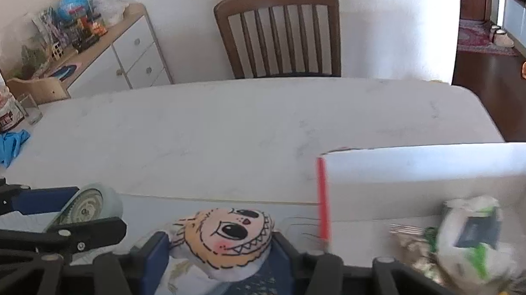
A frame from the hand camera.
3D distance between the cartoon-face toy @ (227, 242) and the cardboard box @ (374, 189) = 24.1 cm
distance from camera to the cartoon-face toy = 12.6 cm
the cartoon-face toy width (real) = 4.2 cm
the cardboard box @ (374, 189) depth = 30.8 cm
